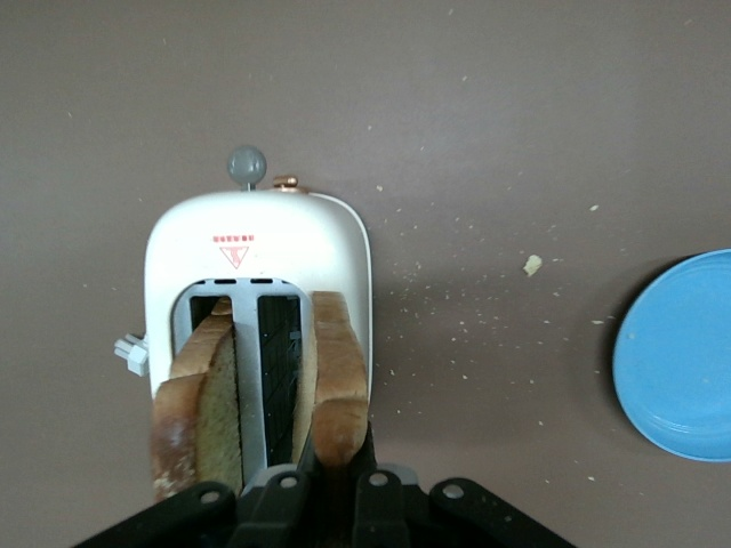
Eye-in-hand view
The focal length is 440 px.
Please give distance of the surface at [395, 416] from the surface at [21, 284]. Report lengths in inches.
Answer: 15.4
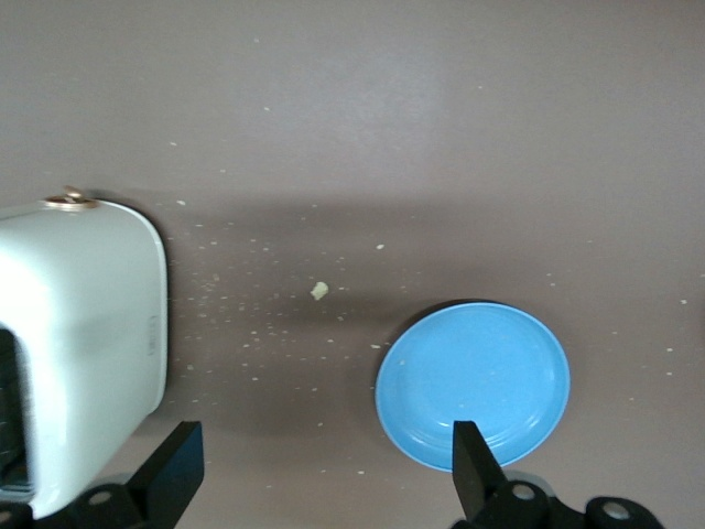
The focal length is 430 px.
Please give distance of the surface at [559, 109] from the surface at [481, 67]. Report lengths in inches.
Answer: 3.2
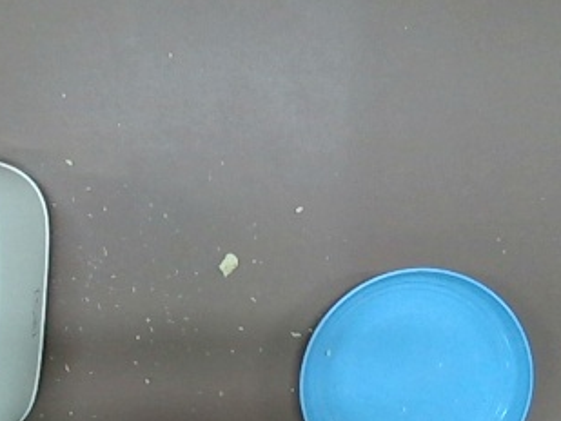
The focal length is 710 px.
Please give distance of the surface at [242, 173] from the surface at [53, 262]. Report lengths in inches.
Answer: 6.9
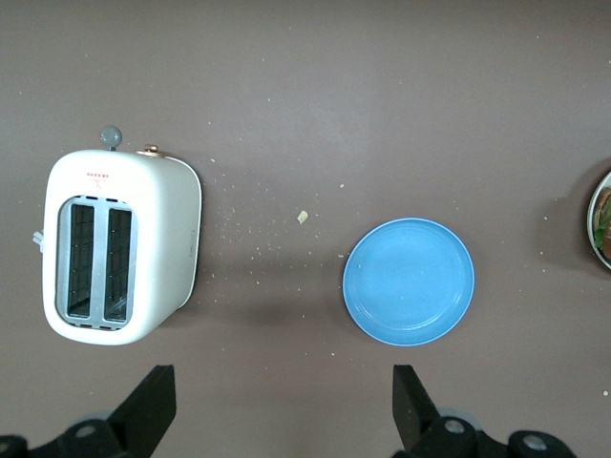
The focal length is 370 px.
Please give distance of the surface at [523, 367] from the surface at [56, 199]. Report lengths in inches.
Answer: 27.5
